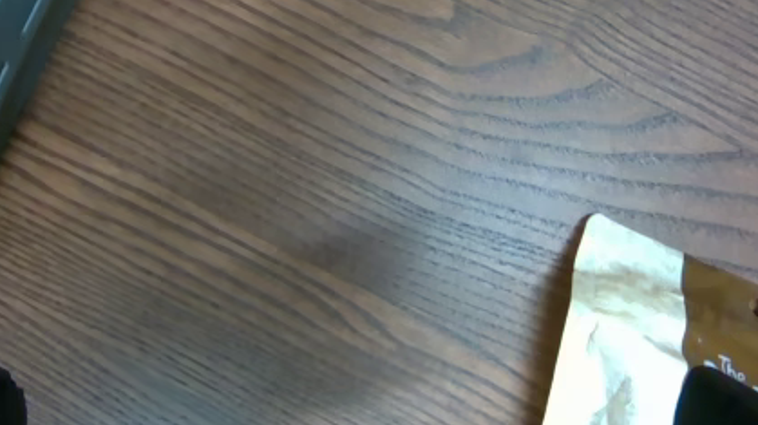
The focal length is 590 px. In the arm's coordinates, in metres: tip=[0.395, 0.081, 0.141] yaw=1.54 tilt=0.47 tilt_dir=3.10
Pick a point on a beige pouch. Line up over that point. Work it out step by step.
Beige pouch: at (670, 317)
Where the gripper would land: (332, 282)
Offset right in the picture ≈ 0.131 m
Offset up in the picture ≈ -0.010 m
Picture right, in the arm's axes = (cos(yaw), sin(yaw)) = (cos(1.54), sin(1.54)) = (0.031, 1.000)
Picture up, in the arm's axes = (-sin(yaw), cos(yaw)) = (-1.000, 0.031)
Move = offset right × picture right + offset up × picture up = 0.131 × (0.031, 1.000) + (-0.010) × (-1.000, 0.031) = (0.014, 0.131) m
Target = tip + move = (0.395, 0.081) + (0.014, 0.131) = (0.409, 0.212) m
Length of the move = √(0.014² + 0.131²) = 0.132 m
Lined up to begin with (within 0.02 m)? 0.132 ≥ 0.02, so no
